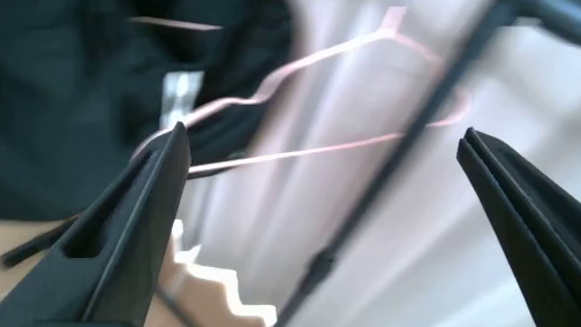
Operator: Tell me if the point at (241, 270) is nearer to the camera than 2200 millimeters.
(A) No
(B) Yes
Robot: B
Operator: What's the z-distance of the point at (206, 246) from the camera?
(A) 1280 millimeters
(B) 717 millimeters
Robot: A
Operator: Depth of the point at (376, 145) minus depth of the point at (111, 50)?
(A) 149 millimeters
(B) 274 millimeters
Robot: B
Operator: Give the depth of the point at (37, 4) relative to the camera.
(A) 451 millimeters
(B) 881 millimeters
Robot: A
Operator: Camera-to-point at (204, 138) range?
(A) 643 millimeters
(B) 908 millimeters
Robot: A
